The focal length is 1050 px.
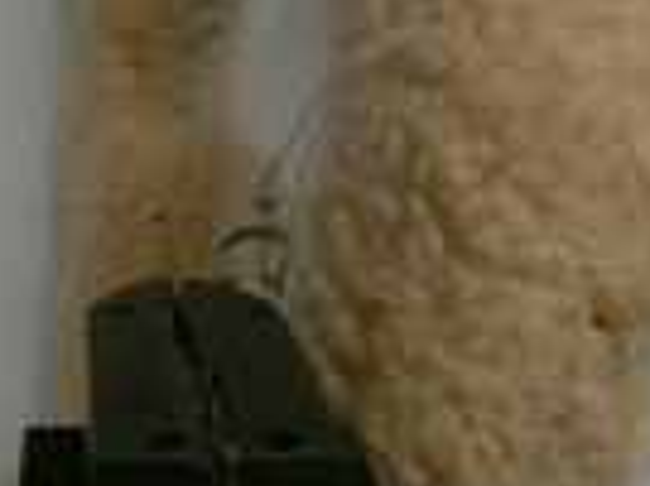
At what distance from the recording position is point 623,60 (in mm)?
129

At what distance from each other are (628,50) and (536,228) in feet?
0.083

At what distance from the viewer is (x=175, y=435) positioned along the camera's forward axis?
0.273 ft

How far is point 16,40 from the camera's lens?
278 millimetres

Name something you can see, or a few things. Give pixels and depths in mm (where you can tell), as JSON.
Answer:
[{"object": "small wire ring", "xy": [252, 252]}, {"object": "fleece", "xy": [503, 170], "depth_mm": 121}]

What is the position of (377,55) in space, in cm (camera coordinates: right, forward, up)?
(0.5, 13.5, 2.3)

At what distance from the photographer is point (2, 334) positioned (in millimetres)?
207

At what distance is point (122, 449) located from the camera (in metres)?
0.080

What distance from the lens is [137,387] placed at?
0.296 feet

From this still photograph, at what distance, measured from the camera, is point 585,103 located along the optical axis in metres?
0.124

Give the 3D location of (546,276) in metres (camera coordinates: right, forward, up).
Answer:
(0.022, 0.117, -0.004)

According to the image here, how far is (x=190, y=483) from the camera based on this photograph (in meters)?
0.080

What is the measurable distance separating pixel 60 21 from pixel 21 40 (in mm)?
14
